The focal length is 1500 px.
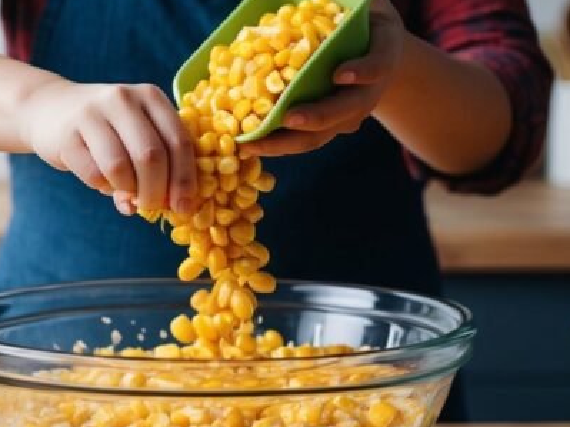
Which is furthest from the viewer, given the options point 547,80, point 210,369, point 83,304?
point 547,80

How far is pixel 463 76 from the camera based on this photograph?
1.49m

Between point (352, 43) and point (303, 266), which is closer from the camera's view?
point (352, 43)

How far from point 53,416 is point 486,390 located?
1466 millimetres

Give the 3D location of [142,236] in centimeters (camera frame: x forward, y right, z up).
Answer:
(170, -16, -3)

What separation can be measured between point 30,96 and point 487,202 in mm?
1647

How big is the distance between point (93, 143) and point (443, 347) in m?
0.29

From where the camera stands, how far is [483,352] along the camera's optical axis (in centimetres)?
239

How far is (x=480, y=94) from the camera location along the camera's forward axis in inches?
60.8

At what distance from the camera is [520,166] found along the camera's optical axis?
1674 millimetres

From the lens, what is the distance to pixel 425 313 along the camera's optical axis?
4.08 feet

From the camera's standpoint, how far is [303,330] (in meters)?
1.31

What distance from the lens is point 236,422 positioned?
3.32 feet

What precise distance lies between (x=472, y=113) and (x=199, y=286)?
39 centimetres

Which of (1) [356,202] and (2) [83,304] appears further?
(1) [356,202]

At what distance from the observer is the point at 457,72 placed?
148cm

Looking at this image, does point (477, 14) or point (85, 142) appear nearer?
point (85, 142)

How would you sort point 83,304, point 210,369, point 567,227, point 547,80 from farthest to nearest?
1. point 567,227
2. point 547,80
3. point 83,304
4. point 210,369

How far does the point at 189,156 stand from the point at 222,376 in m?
0.17

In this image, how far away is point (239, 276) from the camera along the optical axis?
1.15 metres

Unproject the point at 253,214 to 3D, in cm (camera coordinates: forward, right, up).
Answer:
(113, -2, 0)

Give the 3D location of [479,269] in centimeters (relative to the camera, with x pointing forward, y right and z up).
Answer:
(235, 30, -9)

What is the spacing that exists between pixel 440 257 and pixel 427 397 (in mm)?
1278
